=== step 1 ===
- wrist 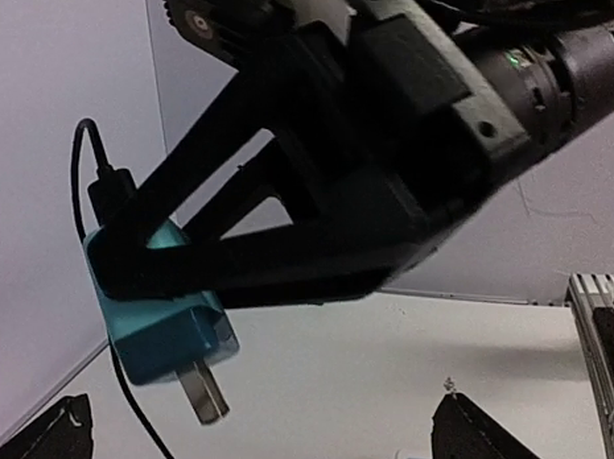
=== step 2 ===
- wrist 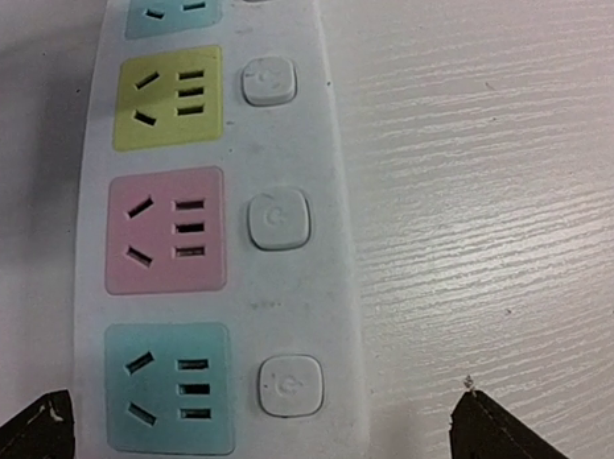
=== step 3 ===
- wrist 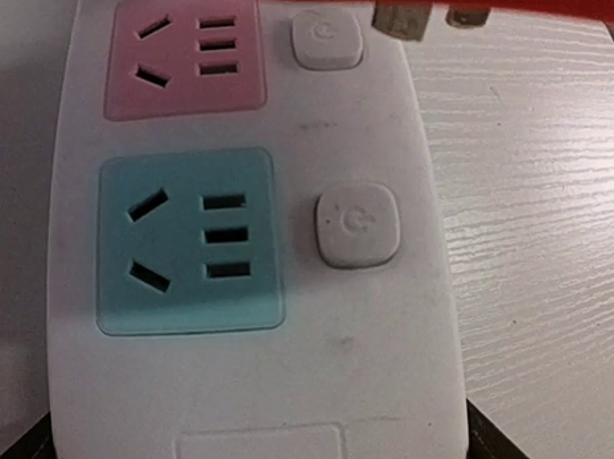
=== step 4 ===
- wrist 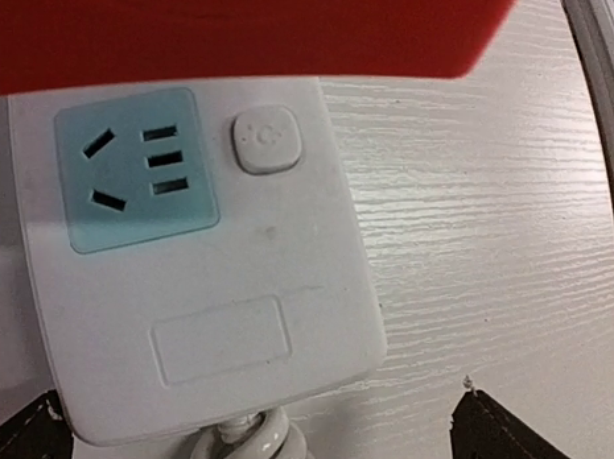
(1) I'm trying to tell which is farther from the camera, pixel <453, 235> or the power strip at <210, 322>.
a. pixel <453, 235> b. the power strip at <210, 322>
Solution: a. pixel <453, 235>
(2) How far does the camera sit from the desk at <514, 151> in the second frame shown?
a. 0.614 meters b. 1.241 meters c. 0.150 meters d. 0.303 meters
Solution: c. 0.150 meters
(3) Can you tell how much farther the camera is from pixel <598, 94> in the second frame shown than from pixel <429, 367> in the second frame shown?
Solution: 0.022 meters
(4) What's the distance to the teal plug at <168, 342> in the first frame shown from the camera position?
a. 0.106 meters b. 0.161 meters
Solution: a. 0.106 meters
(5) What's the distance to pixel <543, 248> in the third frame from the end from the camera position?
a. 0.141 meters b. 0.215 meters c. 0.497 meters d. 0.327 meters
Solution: a. 0.141 meters
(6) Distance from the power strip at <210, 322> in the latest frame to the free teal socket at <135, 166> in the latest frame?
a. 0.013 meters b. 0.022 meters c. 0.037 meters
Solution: c. 0.037 meters
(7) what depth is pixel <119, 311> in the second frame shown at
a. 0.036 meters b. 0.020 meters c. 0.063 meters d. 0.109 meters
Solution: d. 0.109 meters
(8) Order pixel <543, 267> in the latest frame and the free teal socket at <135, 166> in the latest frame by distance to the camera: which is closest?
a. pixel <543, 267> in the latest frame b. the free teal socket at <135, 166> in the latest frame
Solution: b. the free teal socket at <135, 166> in the latest frame
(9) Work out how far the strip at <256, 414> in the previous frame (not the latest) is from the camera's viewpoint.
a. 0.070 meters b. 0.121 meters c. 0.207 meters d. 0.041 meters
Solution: a. 0.070 meters
